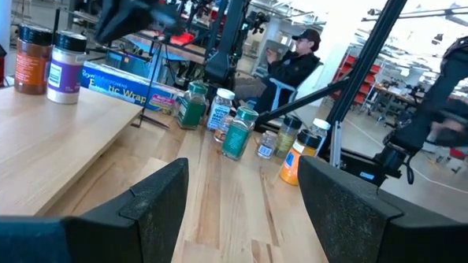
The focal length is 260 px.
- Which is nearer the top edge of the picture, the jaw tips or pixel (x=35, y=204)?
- the jaw tips
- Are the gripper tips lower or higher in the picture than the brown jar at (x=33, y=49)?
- lower
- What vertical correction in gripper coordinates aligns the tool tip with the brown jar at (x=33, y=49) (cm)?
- 3.1 centimetres up
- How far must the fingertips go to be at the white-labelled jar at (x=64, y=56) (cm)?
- 39.2 centimetres
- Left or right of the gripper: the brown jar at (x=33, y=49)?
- left
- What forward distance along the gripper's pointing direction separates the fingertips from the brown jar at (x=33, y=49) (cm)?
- 30.3 centimetres
